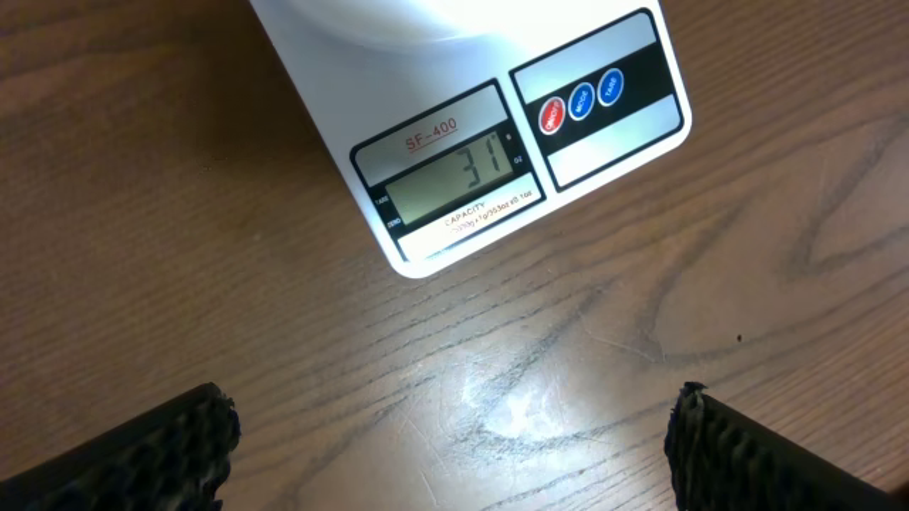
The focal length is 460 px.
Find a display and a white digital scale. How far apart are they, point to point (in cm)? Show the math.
Display: at (472, 168), depth ≈ 19.3 cm
White digital scale: at (487, 119), depth ≈ 18.9 cm
Offset in the image plane ≈ 2.0 cm
Depth offset = 19.3 - 18.9 = 0.4 cm
Straight-line distance = sqrt(offset in the image plane^2 + depth offset^2) = sqrt(2.0^2 + 0.4^2) = 2.0 cm
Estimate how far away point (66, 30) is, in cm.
18.3
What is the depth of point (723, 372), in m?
0.242
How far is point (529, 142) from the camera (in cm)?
19.5
